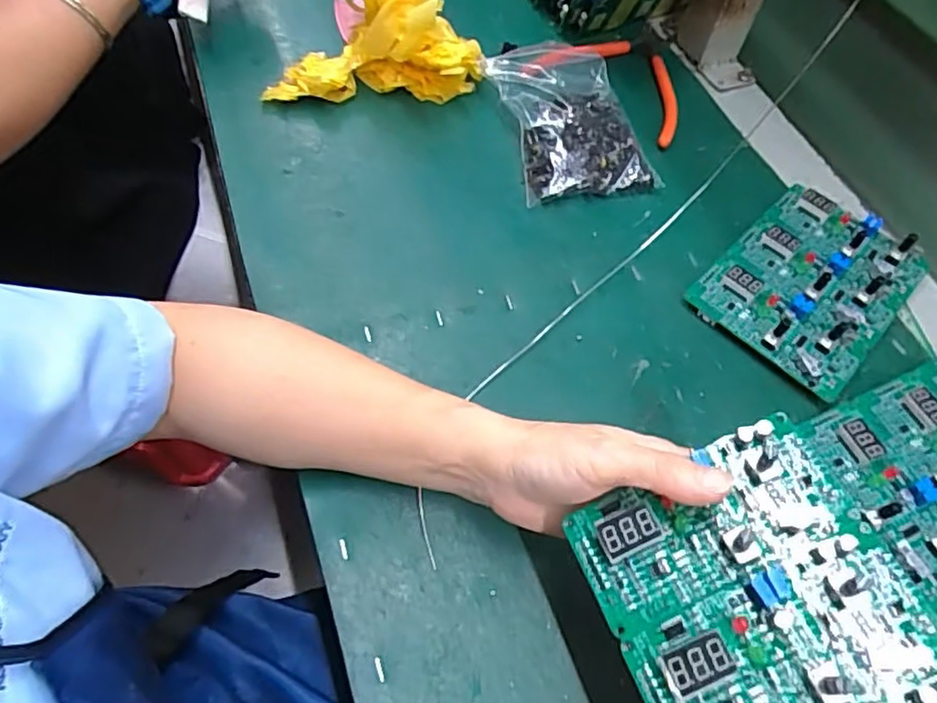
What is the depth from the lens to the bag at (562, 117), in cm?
48.5
